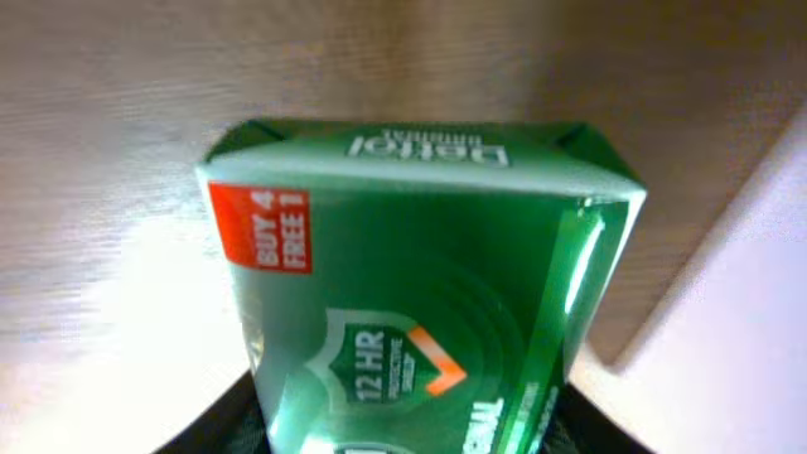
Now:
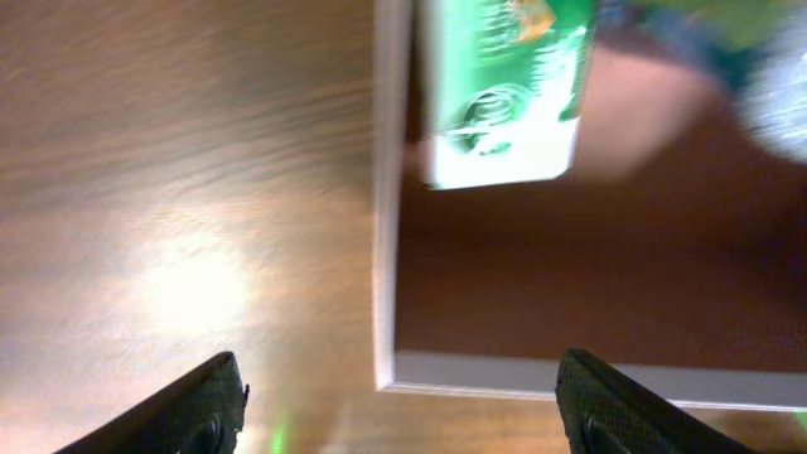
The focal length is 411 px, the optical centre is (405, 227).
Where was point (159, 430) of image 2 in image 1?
on the gripper
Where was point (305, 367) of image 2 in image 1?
out of view
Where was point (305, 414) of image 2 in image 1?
out of view
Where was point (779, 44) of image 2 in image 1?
out of view
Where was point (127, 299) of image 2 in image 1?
hidden
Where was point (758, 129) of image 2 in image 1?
out of view
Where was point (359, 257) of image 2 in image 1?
hidden
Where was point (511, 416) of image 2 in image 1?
out of view
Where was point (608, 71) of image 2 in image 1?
out of view
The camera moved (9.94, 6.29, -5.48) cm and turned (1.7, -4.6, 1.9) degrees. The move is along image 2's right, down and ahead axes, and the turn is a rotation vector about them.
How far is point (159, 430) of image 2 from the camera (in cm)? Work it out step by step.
Match in image 1: it moves with the camera, so can't triangulate
Depth ≈ 6.4 cm
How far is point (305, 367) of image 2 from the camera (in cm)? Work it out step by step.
Match in image 1: out of view, so can't triangulate
Depth ≈ 29.0 cm
